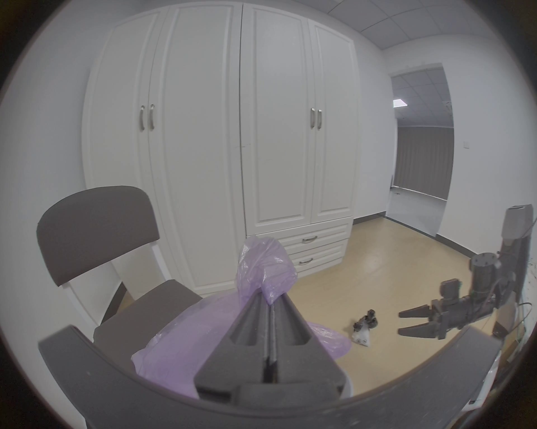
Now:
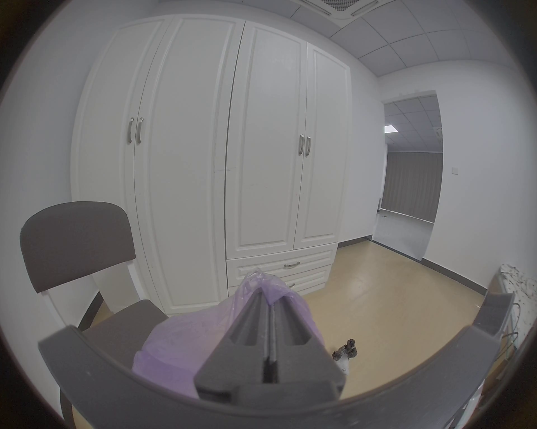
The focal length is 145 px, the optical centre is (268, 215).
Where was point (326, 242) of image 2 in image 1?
[342, 215]
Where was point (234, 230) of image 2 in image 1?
[253, 206]
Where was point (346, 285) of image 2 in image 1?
[363, 260]
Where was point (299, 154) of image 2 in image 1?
[312, 128]
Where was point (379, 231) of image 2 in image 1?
[393, 208]
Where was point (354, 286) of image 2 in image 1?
[370, 261]
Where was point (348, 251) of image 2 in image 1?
[363, 227]
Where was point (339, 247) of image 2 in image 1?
[355, 223]
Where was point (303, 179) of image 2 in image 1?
[317, 152]
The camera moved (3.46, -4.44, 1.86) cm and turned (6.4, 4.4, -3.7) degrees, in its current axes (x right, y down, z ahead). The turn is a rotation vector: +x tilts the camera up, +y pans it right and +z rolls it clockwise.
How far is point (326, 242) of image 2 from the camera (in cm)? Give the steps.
Match in image 1: (342, 215)
Lens distortion: small
Corrected for the turn = (342, 215) rotated by (-6.4, -4.4, 3.7) degrees = (328, 235)
Shift in y = 235 - 242 = -7 px, too small to triangulate
Depth by eye ≈ 96.5 cm
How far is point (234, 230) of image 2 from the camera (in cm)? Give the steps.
Match in image 1: (253, 206)
Lens distortion: small
Corrected for the turn = (253, 206) rotated by (-6.4, -4.4, 3.7) degrees = (242, 221)
Shift in y = 221 - 230 = -9 px, too small to triangulate
Depth by eye ≈ 69.3 cm
